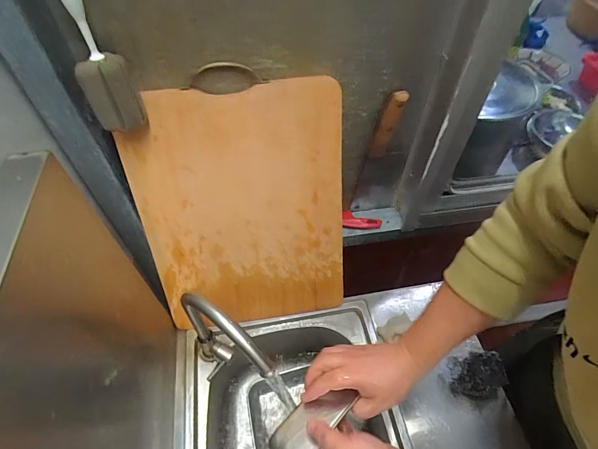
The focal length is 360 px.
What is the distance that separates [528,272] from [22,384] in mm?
648

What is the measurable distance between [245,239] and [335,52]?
0.310m

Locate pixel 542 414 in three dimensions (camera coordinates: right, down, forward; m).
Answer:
(0.371, 0.290, 0.534)

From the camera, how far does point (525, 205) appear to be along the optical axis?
0.371 metres

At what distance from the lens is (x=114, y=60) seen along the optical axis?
0.387 meters

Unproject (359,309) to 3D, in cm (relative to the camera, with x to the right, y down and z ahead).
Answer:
(12.0, 16.9, 70.6)

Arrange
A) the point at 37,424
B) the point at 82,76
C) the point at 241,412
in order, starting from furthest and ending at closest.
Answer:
the point at 241,412
the point at 37,424
the point at 82,76

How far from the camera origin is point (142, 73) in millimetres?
444

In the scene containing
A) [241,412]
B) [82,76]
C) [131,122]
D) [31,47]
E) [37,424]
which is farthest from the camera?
[241,412]

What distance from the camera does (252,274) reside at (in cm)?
62.4

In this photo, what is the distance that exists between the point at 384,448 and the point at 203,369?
0.371 meters

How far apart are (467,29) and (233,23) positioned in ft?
1.134

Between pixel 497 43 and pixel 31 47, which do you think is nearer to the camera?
pixel 31 47

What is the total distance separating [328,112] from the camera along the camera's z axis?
508mm

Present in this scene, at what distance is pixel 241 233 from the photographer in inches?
22.92

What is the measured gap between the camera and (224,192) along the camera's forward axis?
537 millimetres

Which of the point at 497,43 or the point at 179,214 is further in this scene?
the point at 179,214

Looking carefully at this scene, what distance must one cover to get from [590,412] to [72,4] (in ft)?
2.057

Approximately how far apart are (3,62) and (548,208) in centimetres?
55.9

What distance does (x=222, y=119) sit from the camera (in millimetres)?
474

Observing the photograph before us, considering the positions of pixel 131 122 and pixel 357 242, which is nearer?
pixel 131 122

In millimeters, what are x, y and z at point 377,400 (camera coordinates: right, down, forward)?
(97, 217, 438)

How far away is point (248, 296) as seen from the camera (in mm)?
645
